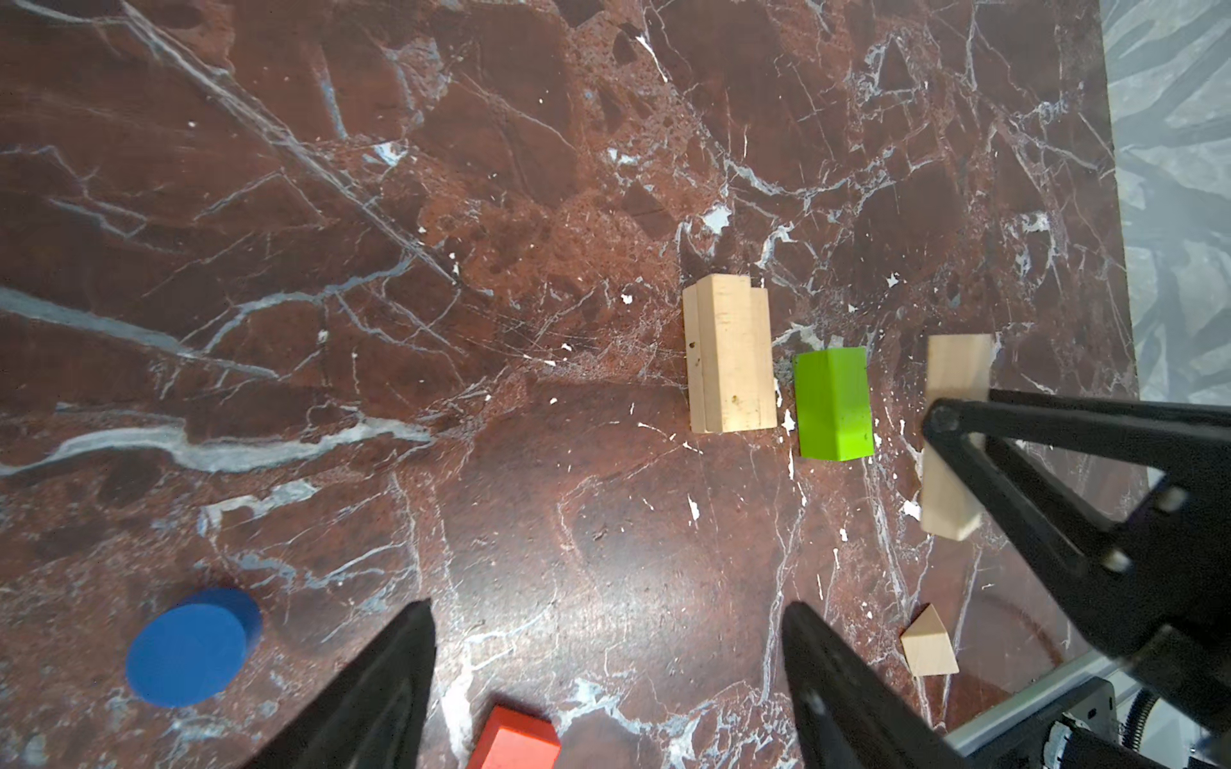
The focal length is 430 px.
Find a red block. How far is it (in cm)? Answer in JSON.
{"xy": [517, 739], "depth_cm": 18.0}
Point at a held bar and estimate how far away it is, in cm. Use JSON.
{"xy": [957, 369], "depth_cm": 17.2}
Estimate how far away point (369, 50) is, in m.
0.19
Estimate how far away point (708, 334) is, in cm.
22.1
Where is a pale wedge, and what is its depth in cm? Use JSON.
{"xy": [928, 643], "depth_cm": 29.3}
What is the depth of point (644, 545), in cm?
22.6
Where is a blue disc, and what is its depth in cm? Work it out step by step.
Location: (190, 649)
Opposite edges: (163, 614), (208, 698)
Size in pixels = sqrt((208 - 163)^2 + (698 - 614)^2) = 95 px
Real size ≈ 3.0 cm
Distance from the camera = focal length * real size / size in pixels = 430 * 3.0 / 95 = 13.6 cm
